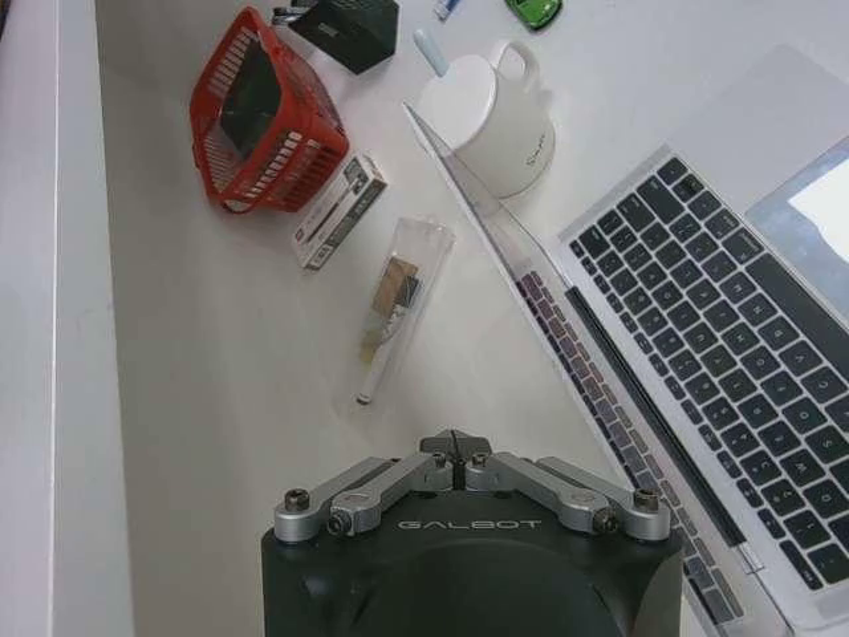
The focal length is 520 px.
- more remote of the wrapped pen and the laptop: wrapped pen
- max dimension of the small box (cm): 15.2
